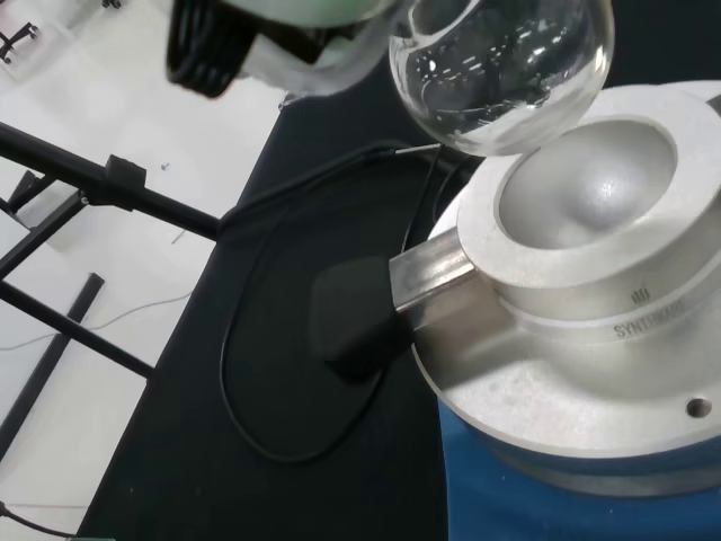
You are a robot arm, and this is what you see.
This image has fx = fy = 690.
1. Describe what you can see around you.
A silvery metal block with a rounded hollow and a black-ended handle sits on a blue base, with a clear round glass vessel just above it. They are over a dark surface with a black cable lying on it. A pale floor and black metal framework are visible on the left.
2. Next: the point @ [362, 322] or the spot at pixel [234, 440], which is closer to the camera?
The point @ [362, 322].
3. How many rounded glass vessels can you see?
I can see one rounded glass vessel.
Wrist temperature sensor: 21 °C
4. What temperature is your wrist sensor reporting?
My wrist sensor is reporting 21 °C.
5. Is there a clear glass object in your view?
Yes, there is.
